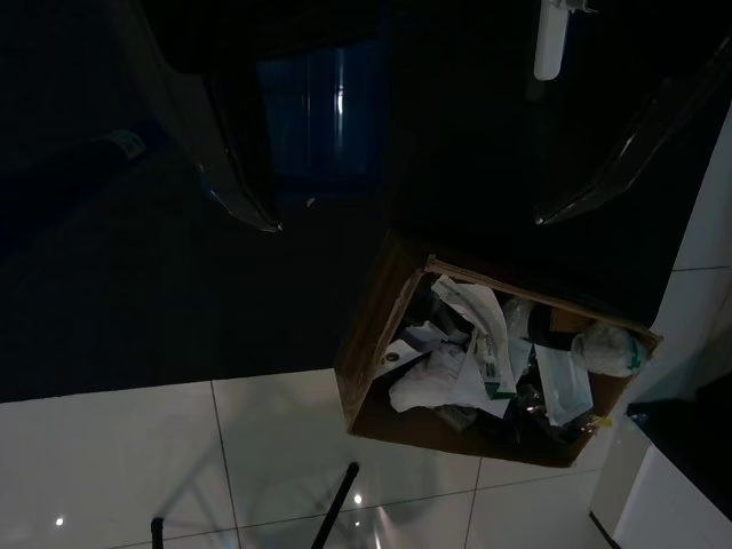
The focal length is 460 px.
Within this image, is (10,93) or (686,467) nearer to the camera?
(10,93)

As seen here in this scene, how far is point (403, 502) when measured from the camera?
0.974 m

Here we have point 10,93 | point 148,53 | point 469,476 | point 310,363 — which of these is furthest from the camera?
point 469,476

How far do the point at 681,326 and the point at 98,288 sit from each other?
1059 mm

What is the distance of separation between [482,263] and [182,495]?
70.6 cm

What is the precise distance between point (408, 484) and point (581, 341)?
0.494 meters

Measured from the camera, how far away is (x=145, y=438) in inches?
31.11

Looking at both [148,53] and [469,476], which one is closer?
[148,53]

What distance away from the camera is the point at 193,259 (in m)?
0.651

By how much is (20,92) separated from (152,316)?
0.327 m

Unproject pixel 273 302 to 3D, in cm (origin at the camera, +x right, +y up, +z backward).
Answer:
(-14.6, -2.5, -70.6)

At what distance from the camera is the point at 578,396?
2.350ft

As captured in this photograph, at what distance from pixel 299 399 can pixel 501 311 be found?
389 millimetres

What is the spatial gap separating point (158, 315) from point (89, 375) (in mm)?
158

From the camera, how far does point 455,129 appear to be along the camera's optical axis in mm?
635

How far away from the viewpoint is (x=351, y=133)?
608 mm

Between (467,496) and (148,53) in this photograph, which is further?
(467,496)

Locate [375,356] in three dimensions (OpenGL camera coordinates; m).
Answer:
(0.010, -0.091, -0.595)

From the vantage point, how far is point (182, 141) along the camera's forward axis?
2.98 inches

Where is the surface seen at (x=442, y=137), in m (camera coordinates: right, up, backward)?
(0.104, 0.209, -0.636)

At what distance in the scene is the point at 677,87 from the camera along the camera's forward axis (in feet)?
0.221

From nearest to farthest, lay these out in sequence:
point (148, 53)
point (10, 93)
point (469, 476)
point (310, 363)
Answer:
1. point (148, 53)
2. point (10, 93)
3. point (310, 363)
4. point (469, 476)

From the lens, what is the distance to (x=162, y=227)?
2.037ft
